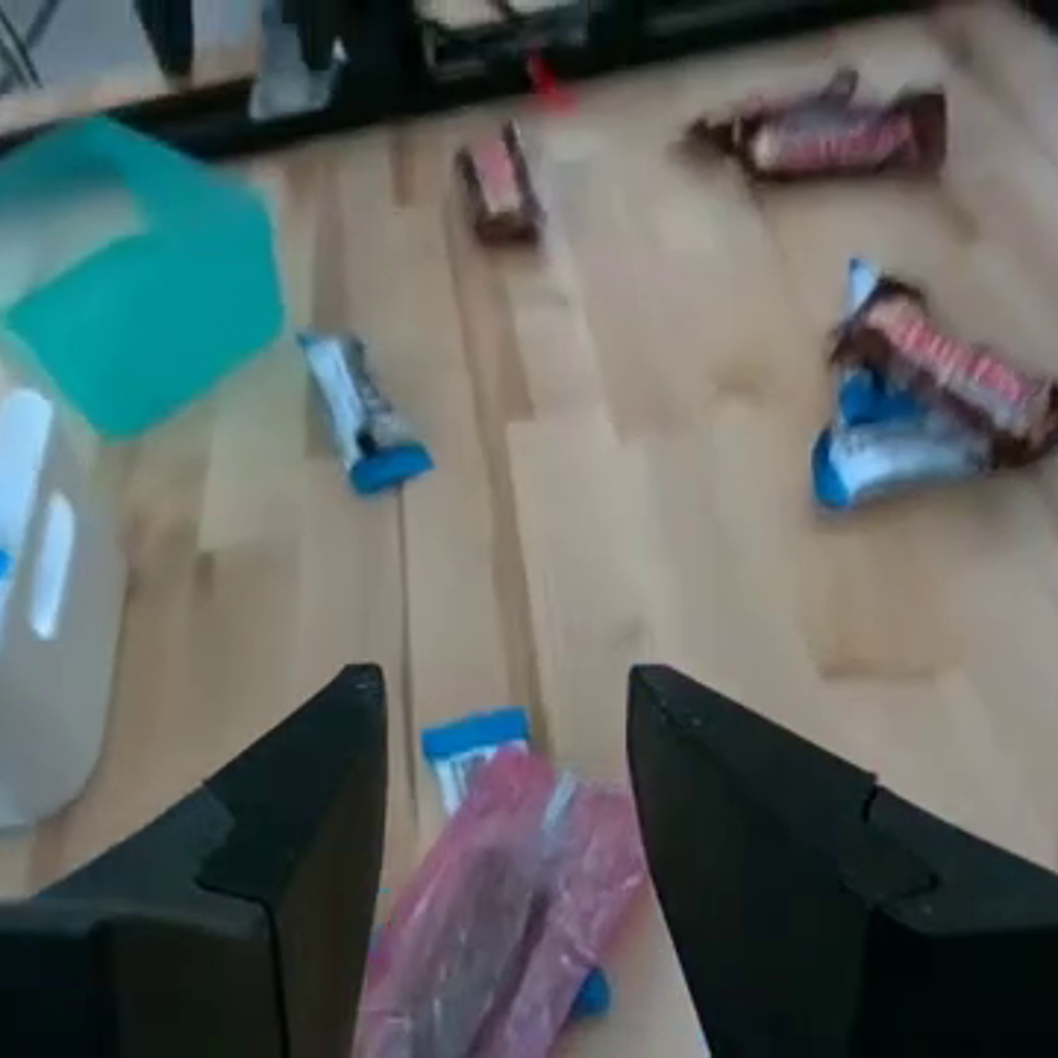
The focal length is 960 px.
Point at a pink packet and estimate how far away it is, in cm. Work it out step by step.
Location: (504, 894)
Edge pixels: (412, 875), (590, 979)
Span in the image = √((590 − 412)² + (979 − 875)²) = 206 px
Physical span ≈ 5.6 cm
Distance from the camera = focal length × physical span / span in the image = 960 × 5.6 / 206 = 26.1 cm
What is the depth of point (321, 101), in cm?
58.4
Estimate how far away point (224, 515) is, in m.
0.40
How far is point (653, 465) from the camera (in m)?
0.37
